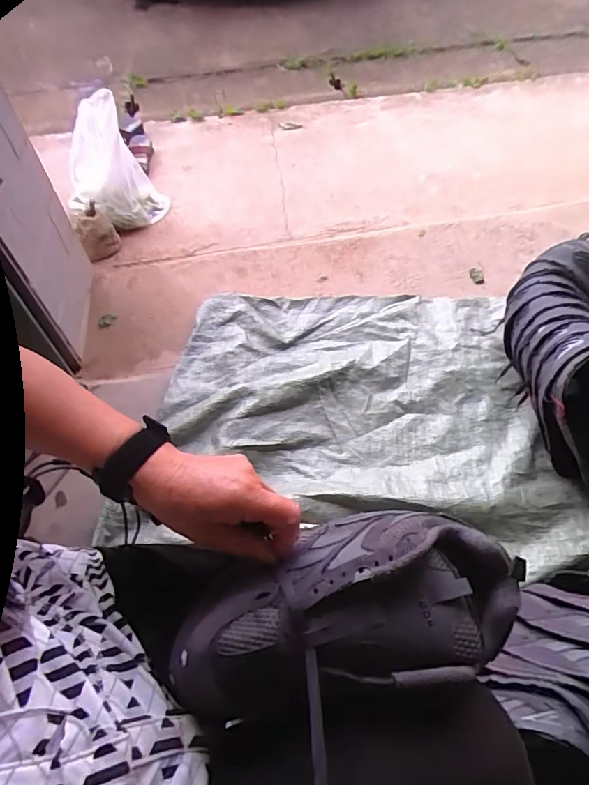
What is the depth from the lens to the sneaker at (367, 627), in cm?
34.3
